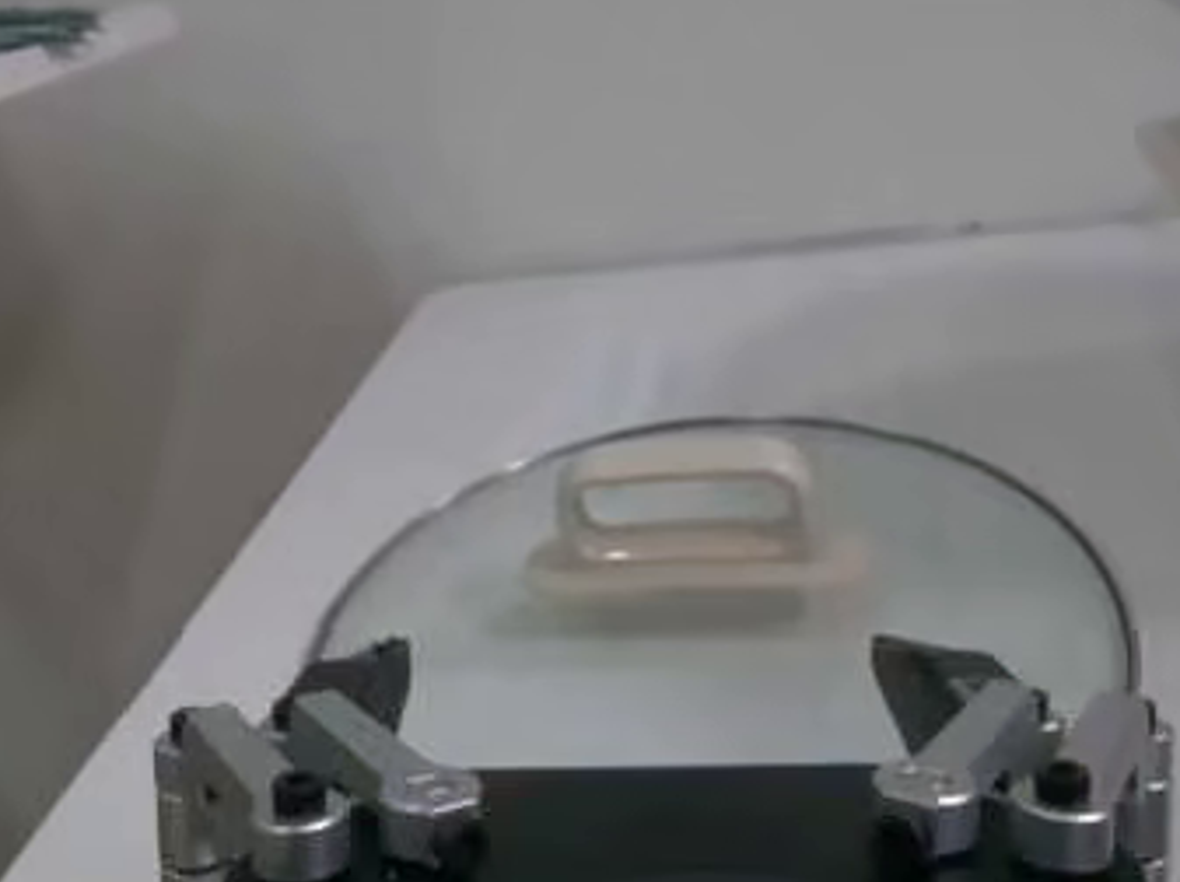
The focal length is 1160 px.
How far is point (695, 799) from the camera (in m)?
0.167
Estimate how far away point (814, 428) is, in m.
0.527
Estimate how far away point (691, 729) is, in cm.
36.7
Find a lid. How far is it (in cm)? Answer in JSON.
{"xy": [639, 600], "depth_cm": 43.1}
